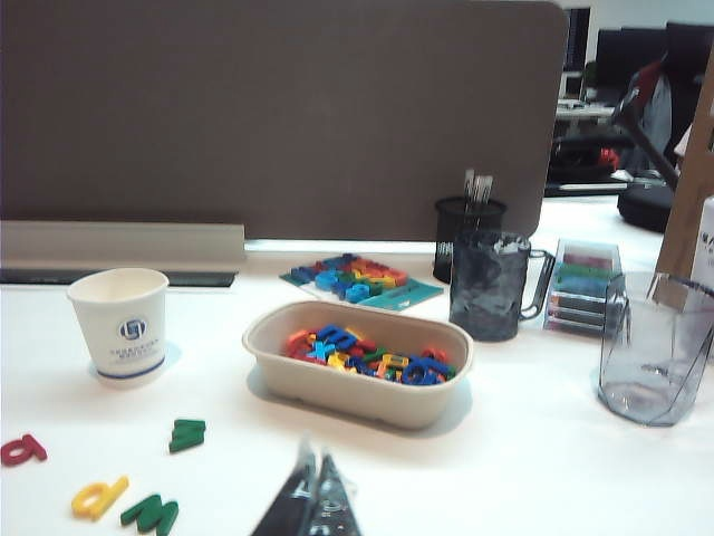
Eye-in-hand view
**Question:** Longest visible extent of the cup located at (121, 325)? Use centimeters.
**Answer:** 9.6 centimetres.

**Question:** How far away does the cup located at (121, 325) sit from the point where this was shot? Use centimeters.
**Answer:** 40.1 centimetres.

